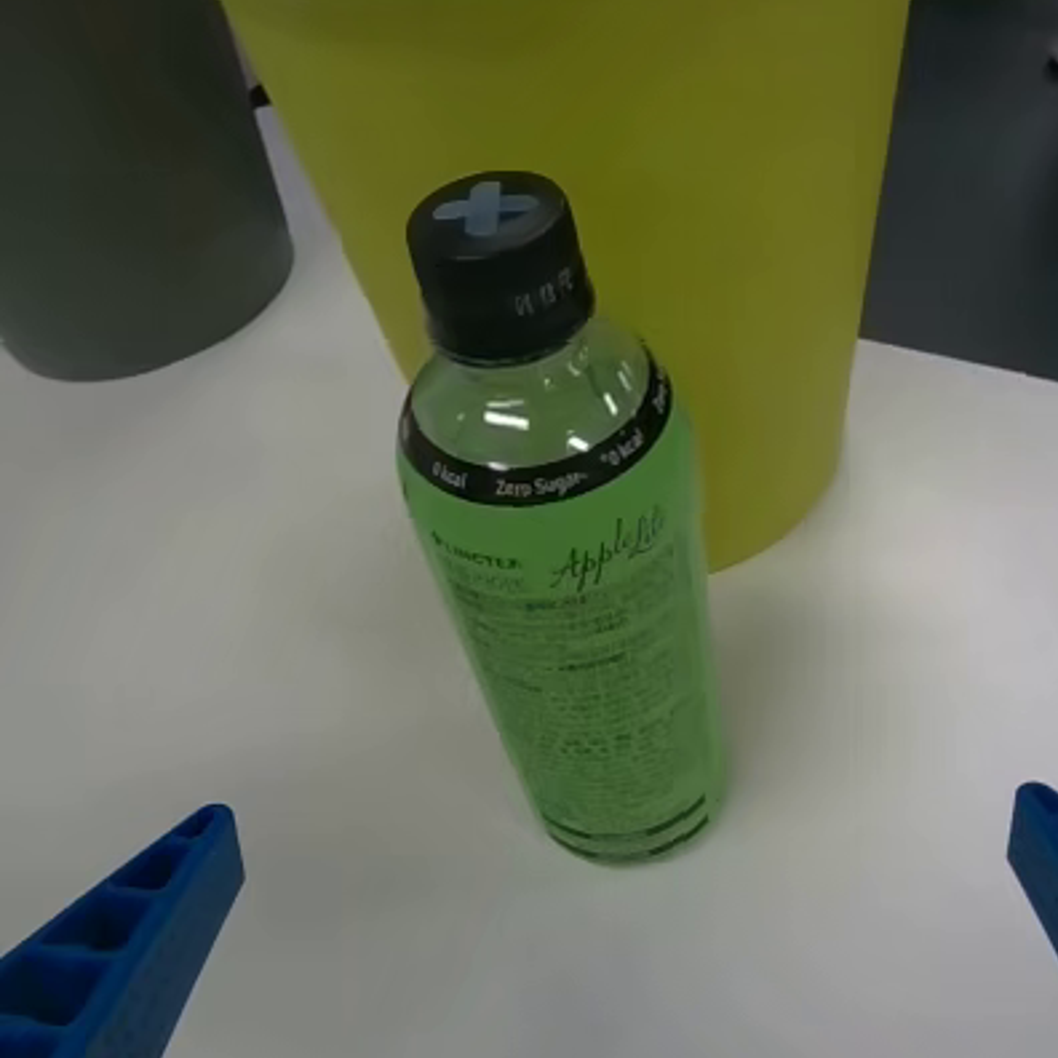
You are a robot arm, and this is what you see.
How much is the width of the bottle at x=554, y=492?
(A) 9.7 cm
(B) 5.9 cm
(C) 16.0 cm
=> (B) 5.9 cm
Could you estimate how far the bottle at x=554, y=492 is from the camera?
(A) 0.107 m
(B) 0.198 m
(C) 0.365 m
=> (B) 0.198 m
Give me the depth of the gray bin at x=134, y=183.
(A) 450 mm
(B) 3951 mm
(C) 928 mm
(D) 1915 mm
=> (A) 450 mm
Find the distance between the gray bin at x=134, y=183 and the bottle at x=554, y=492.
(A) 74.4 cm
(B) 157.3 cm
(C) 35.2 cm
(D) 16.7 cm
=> (C) 35.2 cm
